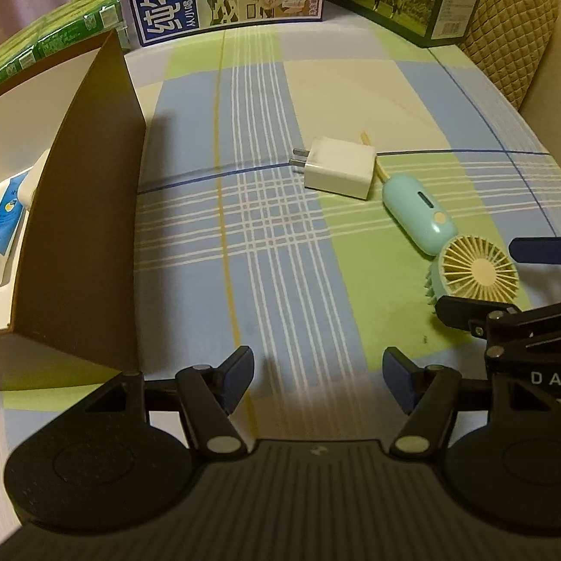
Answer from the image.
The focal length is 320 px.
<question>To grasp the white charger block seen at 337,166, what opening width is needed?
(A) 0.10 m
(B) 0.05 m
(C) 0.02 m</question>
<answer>(B)</answer>
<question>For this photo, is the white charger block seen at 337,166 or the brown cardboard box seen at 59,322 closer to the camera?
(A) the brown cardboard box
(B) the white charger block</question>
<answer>(A)</answer>
